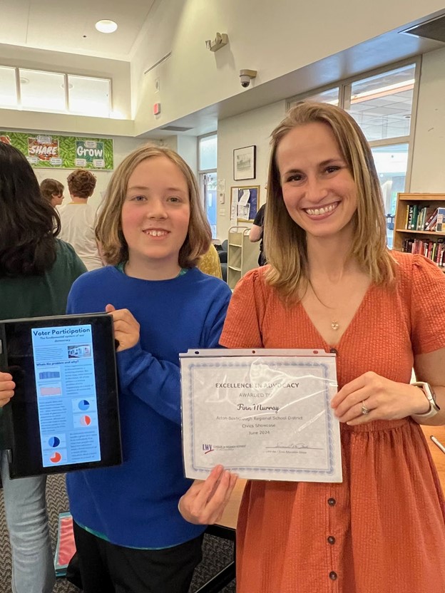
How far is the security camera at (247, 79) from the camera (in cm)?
569.5
